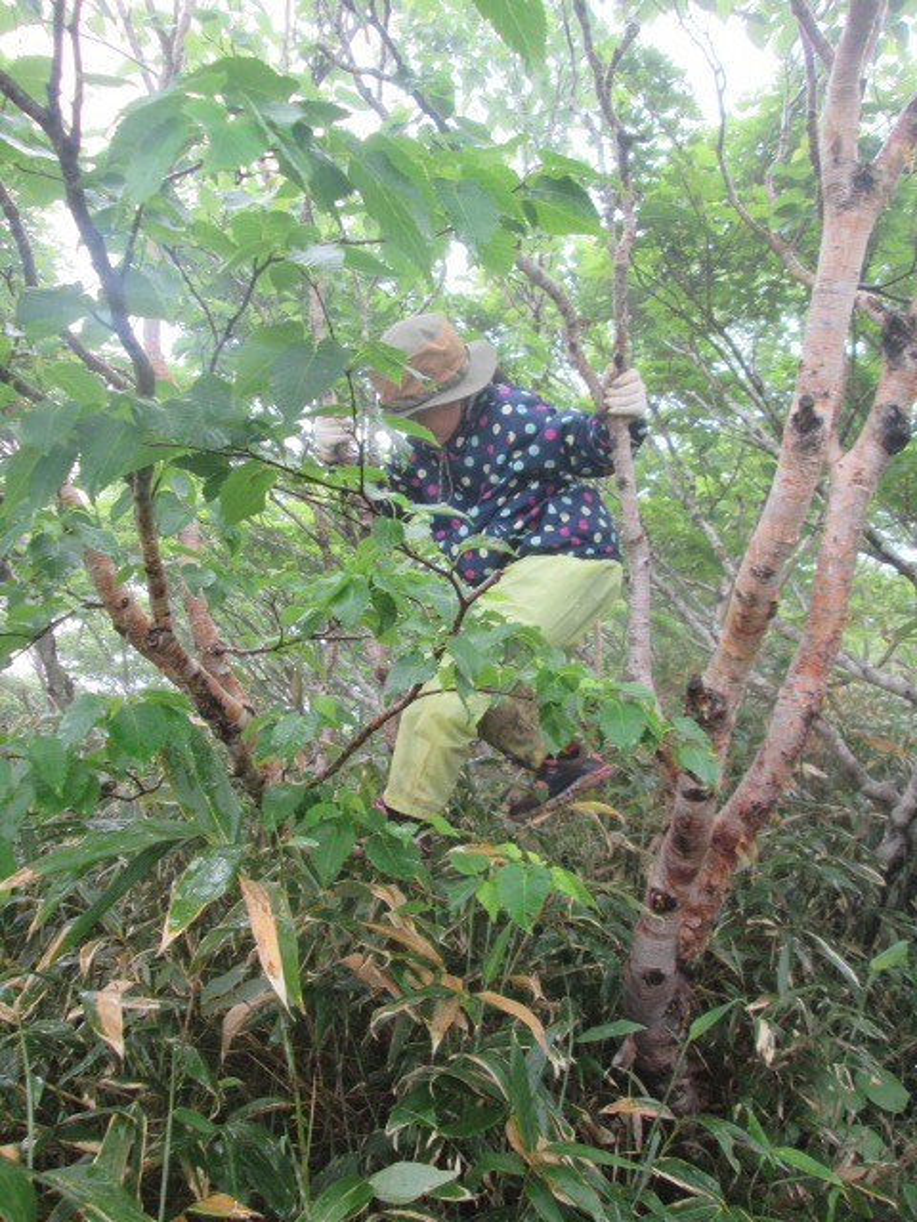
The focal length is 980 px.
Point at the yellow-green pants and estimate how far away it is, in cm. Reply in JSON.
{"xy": [457, 718], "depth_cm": 208.6}
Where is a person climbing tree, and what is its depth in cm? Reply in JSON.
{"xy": [526, 531], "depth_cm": 236.8}
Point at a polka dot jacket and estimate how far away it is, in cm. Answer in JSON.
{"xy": [514, 482], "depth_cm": 237.2}
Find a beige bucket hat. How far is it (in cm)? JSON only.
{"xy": [434, 365], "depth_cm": 231.9}
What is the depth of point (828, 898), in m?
2.298
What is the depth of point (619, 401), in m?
2.035
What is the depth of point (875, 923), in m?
2.276
